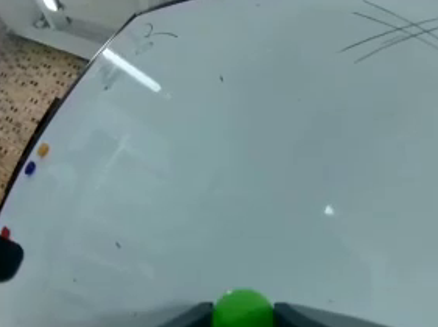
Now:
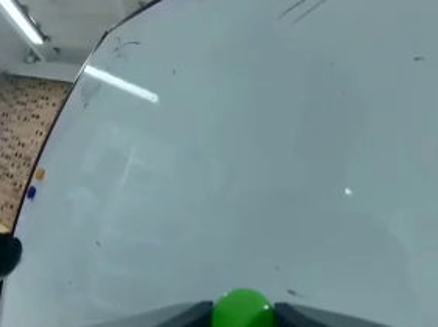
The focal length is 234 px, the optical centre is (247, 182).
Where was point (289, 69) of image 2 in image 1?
[344, 108]
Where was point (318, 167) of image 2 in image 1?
[368, 213]
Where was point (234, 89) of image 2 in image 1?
[286, 115]
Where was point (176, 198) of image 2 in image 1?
[214, 215]
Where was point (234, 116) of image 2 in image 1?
[285, 143]
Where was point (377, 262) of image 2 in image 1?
[410, 306]
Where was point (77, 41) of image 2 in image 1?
[91, 15]
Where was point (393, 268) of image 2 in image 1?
[422, 312]
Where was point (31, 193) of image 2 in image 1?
[29, 169]
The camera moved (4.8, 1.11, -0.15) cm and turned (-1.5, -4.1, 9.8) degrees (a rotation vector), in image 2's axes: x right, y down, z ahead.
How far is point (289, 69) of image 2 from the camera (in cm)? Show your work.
Match in image 1: (344, 108)
Lens distortion: too large to triangulate
Estimated depth ≈ 17.7 cm
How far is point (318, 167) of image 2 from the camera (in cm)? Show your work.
Match in image 1: (368, 213)
Lens distortion: too large to triangulate
Estimated depth ≈ 13.9 cm
